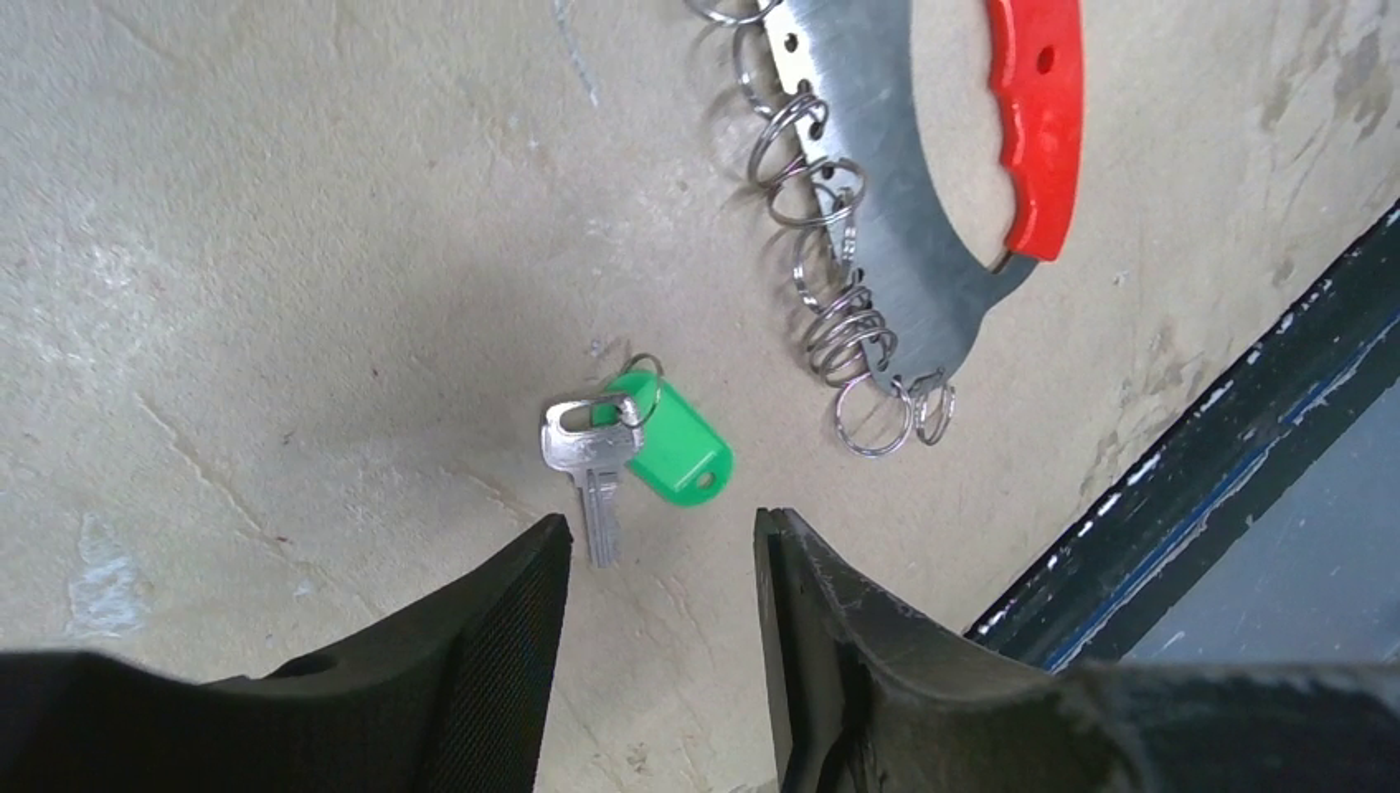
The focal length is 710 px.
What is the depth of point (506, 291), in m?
0.153
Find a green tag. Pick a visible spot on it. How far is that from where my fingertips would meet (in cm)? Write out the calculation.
Where the fingertips would meet: at (673, 518), depth ~ 14.8 cm
Green tag: at (682, 463), depth ~ 19.0 cm
Ahead = object depth - fingertip depth = 19.0 - 14.8 = 4.2 cm
Right of the fingertips ~ 0.0 cm
Down from the fingertips ~ -0.7 cm
Distance = sqrt(ahead**2 + right**2 + down**2) = sqrt(4.2**2 + 0.0**2 + (-0.7)**2) = 4.3 cm
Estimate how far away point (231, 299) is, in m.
0.131
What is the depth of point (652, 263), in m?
0.166
